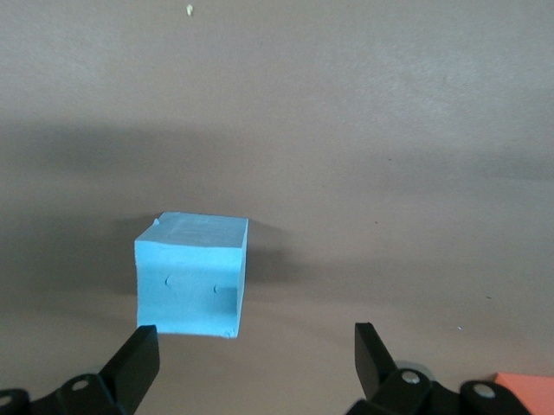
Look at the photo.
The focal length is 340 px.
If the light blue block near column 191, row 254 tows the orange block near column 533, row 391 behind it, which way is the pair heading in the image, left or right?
left

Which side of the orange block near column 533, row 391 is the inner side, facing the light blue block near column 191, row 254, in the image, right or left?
left

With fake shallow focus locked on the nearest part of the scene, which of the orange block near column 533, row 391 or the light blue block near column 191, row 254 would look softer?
the orange block

